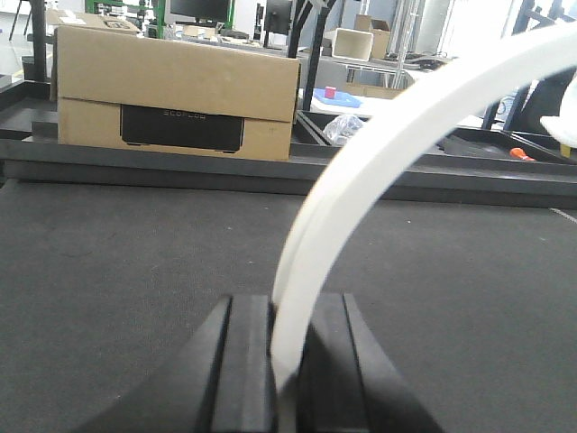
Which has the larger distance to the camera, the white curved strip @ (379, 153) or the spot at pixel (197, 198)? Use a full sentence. In this photo, of the white curved strip @ (379, 153) and the spot at pixel (197, 198), the more distant one is the spot at pixel (197, 198).
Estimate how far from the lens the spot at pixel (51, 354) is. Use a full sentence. In camera coordinates, the spot at pixel (51, 354) has a depth of 48.4 centimeters.
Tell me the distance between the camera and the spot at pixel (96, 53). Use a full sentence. From the lens, the spot at pixel (96, 53) is about 81.4 centimeters away.
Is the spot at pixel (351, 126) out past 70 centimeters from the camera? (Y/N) Y
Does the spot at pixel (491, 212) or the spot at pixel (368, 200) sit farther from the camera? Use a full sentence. For the spot at pixel (491, 212) versus the spot at pixel (368, 200), the deeper object is the spot at pixel (491, 212).
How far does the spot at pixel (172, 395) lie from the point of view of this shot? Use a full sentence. The z-distance from the camera to the spot at pixel (172, 395) is 7.3 centimeters.
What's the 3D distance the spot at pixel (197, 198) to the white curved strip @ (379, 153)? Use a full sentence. A string stretched from the spot at pixel (197, 198) to the white curved strip @ (379, 153) would measure 83.4 centimeters.
